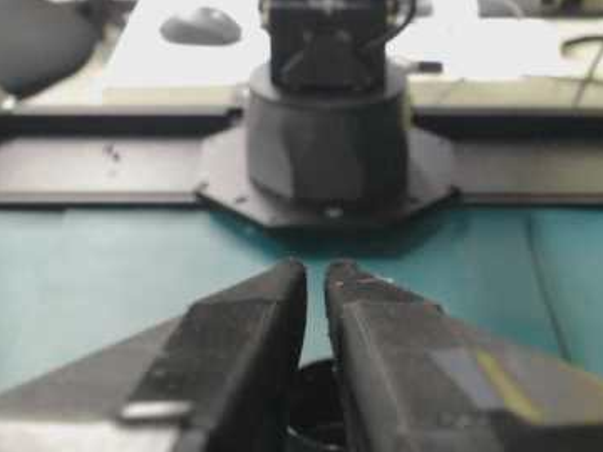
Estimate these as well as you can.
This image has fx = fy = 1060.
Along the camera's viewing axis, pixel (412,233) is 2.6 feet out.
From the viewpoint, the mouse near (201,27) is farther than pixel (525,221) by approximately 1.8 feet.
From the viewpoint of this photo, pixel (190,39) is 4.5 feet away.
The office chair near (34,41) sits 7.1 feet from the camera.
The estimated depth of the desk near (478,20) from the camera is 4.8 feet.
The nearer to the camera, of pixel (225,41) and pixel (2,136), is pixel (2,136).
